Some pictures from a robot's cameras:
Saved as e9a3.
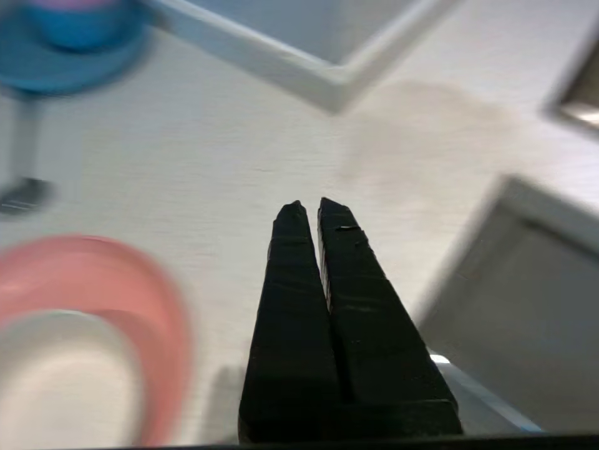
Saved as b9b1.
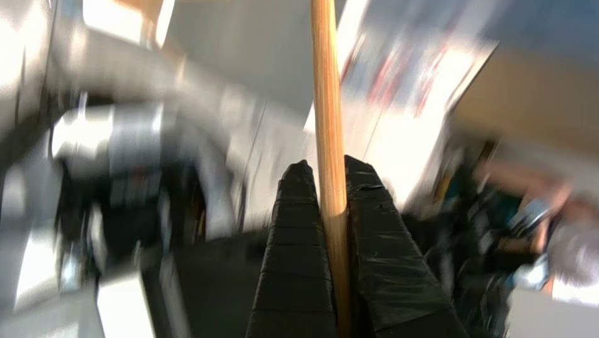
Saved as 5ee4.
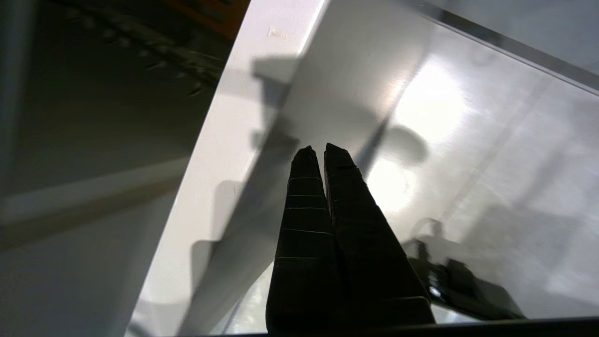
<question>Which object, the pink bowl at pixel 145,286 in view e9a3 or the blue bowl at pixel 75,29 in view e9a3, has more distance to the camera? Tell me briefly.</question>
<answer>That would be the blue bowl.</answer>
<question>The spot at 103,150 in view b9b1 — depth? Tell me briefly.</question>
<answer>That's 28.8 inches.</answer>
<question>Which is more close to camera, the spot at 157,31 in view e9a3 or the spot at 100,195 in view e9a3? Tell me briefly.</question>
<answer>The spot at 100,195 in view e9a3 sits closer.</answer>
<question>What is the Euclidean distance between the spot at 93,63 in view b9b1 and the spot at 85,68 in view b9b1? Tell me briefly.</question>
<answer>Close to 0.8 inches.</answer>
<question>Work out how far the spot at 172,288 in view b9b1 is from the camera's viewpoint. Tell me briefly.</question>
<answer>It's roughly 20.5 inches from the lens.</answer>
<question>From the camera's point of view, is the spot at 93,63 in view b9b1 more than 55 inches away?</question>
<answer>No</answer>
